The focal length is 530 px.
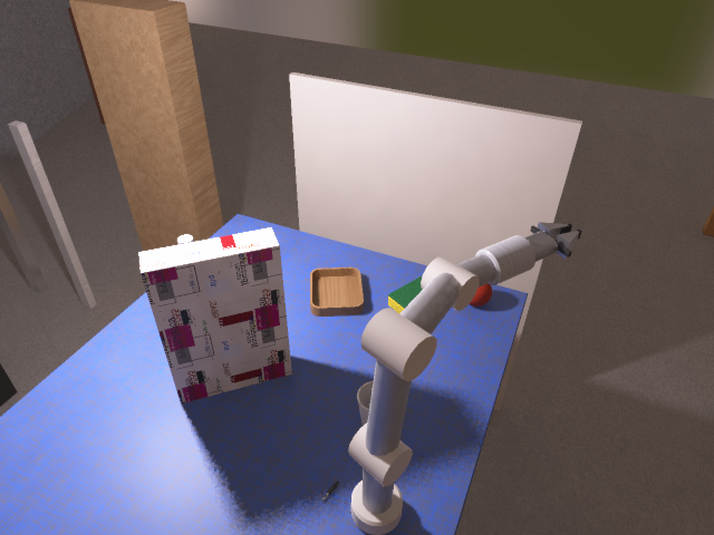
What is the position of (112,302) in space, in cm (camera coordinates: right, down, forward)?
(-112.5, 16.2, 245.2)

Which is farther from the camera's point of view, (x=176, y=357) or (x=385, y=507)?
(x=176, y=357)

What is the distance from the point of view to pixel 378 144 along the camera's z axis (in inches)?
61.87

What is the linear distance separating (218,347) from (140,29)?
131.4 centimetres

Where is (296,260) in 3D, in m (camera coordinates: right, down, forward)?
(-0.151, -0.018, 1.322)

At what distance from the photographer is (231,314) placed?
894 mm

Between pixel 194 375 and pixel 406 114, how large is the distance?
36.23 inches

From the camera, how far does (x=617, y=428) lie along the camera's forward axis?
195.1cm

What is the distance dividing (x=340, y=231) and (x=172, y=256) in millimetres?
1040

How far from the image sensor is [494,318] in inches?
45.95

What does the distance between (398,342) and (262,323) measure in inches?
16.00

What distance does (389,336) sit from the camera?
591mm

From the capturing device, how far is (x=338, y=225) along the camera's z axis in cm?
181.6

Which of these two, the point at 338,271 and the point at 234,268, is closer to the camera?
the point at 234,268

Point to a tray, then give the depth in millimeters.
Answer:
(336, 292), 1223 millimeters

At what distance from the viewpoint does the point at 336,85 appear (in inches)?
59.82

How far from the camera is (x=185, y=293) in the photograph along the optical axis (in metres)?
0.836

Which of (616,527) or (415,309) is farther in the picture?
(616,527)

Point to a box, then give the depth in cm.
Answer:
(220,311), 88.2 cm
